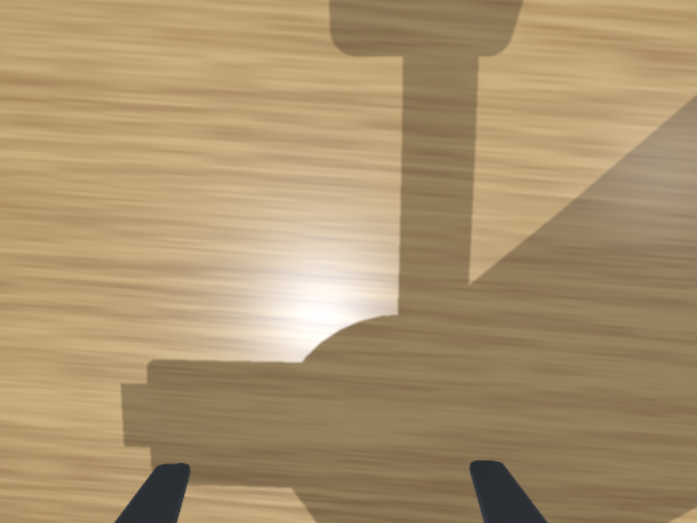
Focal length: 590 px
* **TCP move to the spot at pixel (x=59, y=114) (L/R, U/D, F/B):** 6.1 centimeters left, 6.4 centimeters up, 4.7 centimeters forward
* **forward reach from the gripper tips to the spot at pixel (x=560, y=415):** 2.1 centimeters
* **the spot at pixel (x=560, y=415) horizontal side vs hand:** right
